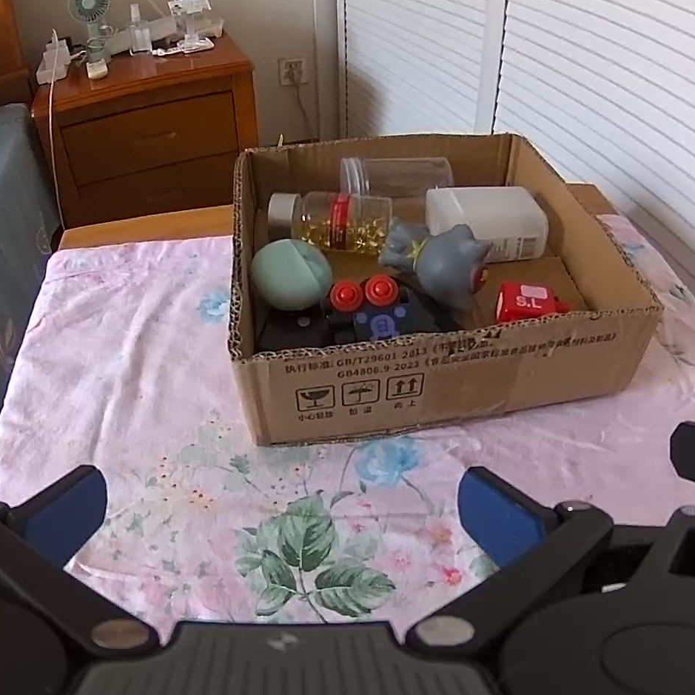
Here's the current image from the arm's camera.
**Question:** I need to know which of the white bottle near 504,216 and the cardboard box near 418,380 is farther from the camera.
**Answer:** That would be the white bottle.

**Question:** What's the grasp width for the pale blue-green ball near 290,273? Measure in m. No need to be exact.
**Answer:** Around 0.05 m across.

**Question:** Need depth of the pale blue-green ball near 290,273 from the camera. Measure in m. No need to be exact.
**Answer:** I'd estimate 0.35 m.

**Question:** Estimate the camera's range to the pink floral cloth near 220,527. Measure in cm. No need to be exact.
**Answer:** Approximately 28 cm.

